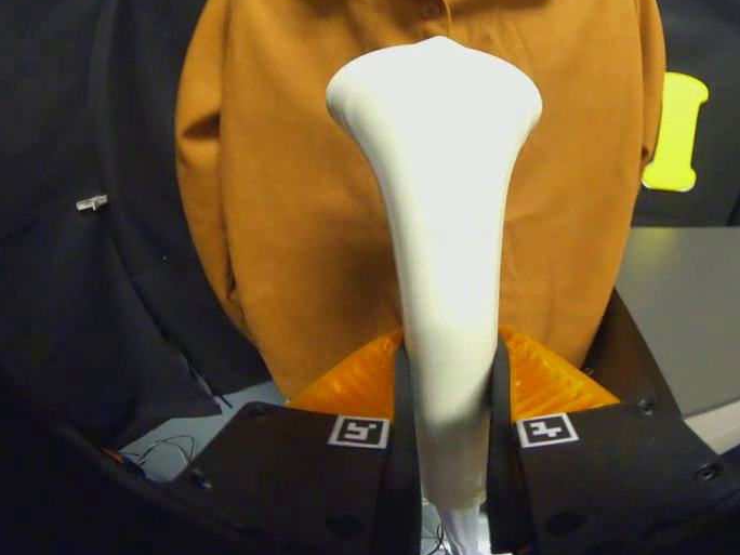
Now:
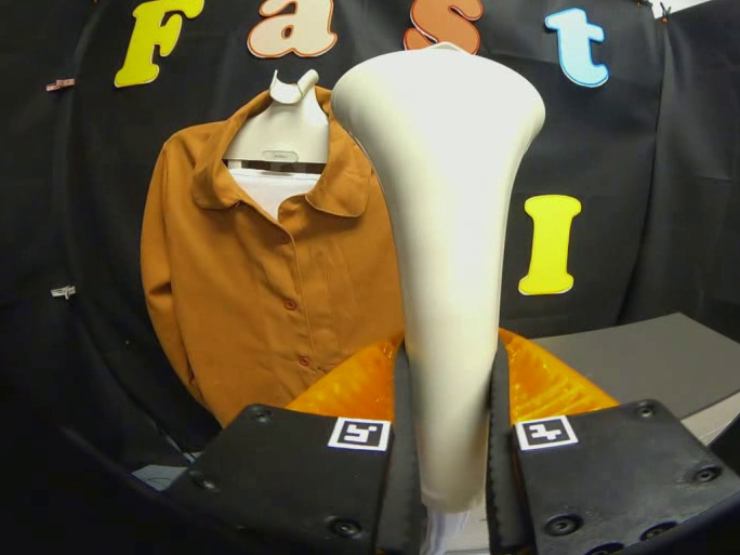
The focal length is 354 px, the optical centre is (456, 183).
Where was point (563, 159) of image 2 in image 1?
[691, 39]
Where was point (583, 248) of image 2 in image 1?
[707, 142]
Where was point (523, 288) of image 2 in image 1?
[646, 180]
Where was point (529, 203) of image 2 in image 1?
[660, 83]
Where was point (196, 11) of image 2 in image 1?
out of view
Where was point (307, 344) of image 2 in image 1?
hidden
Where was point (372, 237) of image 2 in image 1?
[567, 20]
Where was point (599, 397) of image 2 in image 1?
on the gripper
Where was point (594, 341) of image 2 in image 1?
out of view
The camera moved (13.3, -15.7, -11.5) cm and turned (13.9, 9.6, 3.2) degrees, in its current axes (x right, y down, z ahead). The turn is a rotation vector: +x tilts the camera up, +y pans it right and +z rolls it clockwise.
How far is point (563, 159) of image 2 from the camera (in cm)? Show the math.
In image 1: (691, 39)
Lens distortion: too large to triangulate
Estimated depth ≈ 88.8 cm
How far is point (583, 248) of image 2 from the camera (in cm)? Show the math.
In image 1: (707, 142)
Lens distortion: too large to triangulate
Estimated depth ≈ 91.1 cm
